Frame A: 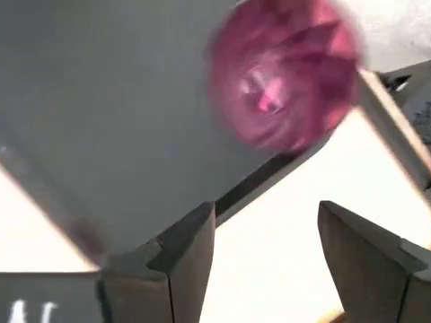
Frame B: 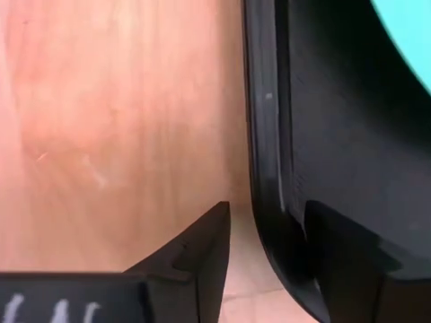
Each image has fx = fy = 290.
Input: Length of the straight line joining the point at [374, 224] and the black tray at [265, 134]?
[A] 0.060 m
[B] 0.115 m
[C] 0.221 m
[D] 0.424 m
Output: A
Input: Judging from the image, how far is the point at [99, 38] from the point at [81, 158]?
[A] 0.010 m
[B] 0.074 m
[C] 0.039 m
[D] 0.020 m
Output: C
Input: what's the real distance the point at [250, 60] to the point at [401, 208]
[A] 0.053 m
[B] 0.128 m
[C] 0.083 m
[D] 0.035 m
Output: C
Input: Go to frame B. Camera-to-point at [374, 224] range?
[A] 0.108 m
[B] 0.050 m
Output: A
